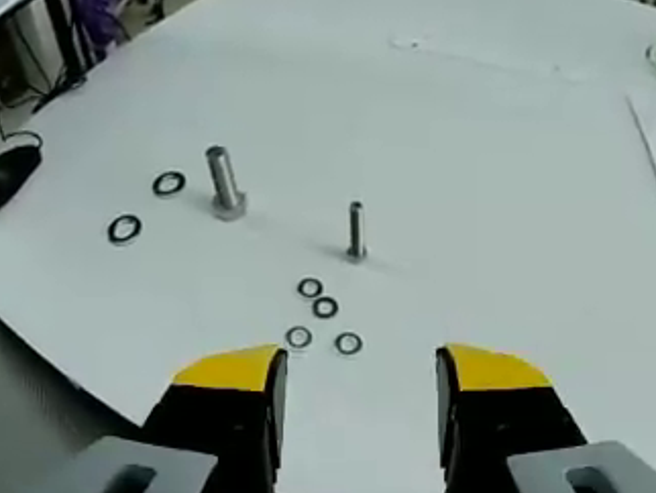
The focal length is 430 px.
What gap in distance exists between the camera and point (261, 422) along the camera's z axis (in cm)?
8.3

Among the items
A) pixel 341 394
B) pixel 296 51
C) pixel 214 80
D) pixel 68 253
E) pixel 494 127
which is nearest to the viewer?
pixel 341 394

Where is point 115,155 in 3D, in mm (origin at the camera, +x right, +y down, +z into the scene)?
(-246, -94, 445)

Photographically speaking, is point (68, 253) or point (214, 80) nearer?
point (68, 253)

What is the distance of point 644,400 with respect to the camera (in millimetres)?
245

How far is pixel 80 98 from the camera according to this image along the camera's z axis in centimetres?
53.3

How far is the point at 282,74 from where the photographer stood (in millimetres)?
538

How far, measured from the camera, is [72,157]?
0.45 metres

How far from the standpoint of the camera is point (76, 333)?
30.6cm

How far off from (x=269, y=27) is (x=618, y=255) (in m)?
0.61

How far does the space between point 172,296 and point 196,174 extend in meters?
0.14

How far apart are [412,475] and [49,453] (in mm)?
258

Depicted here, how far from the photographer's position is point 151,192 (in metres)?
0.41

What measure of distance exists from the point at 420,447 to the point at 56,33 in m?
0.96

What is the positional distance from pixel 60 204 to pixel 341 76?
1.245 feet

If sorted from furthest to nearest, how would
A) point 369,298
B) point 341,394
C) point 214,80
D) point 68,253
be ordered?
point 214,80 → point 68,253 → point 369,298 → point 341,394

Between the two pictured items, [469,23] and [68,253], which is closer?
[68,253]

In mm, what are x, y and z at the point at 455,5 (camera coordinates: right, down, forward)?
(243, -448, 696)

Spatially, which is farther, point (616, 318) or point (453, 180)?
point (453, 180)

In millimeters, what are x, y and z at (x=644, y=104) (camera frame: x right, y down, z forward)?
(457, -180, 474)

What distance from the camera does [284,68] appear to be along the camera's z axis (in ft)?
1.79

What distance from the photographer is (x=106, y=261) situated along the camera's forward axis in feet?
1.16

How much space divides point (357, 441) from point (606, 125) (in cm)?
46.5
